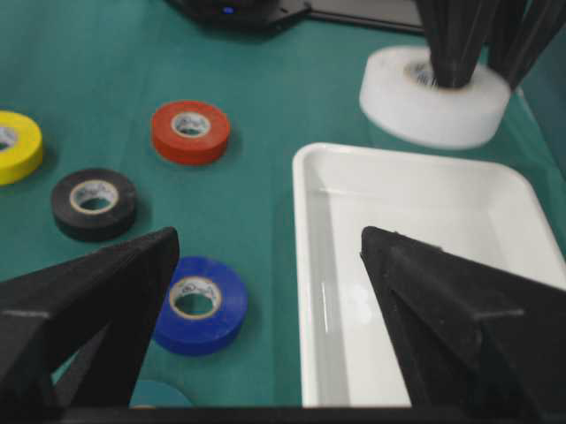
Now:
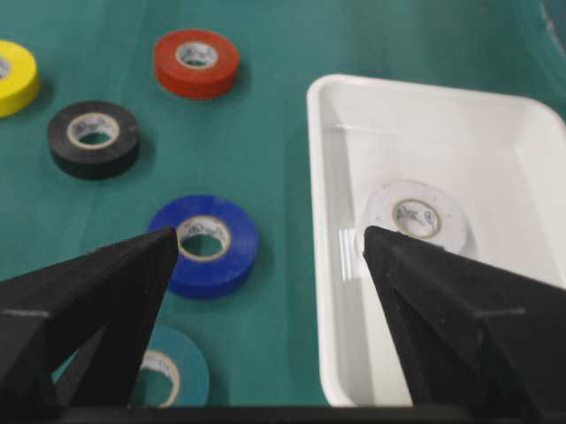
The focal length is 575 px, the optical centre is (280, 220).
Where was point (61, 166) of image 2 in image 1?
[62, 230]
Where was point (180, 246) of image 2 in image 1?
[174, 304]
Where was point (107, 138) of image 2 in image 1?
[107, 203]
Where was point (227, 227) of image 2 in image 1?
[218, 287]
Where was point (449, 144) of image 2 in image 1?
[427, 207]
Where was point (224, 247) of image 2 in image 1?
[215, 306]
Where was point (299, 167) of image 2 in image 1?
[286, 229]
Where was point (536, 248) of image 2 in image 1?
hidden
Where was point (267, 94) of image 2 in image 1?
[256, 160]
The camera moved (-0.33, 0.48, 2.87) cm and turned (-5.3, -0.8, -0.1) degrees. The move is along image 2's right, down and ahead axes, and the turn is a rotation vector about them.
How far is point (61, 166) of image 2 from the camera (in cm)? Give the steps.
In image 1: (62, 230)
Lens distortion: small
Corrected for the turn = (62, 230) rotated by (5.3, 0.8, 0.1) degrees = (71, 176)
Shift in x = 71 - 61 = 10 px
Pixels from centre = 71 - 280 = -209 px
Depth = (focal length * move right - pixels from centre * move ahead) / shift = (575 * (-0.33) - (-209) * 2.87) / 10 = (-189.75 - (-599.83)) / 10 = 410.08 / 10 = 41.0 cm
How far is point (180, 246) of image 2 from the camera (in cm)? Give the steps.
In image 1: (174, 304)
Lens distortion: small
Corrected for the turn = (174, 304) rotated by (5.3, 0.8, 0.1) degrees = (183, 250)
Shift in y = 250 - 246 = 4 px, too small to triangulate
Estimated depth ~ 36.9 cm
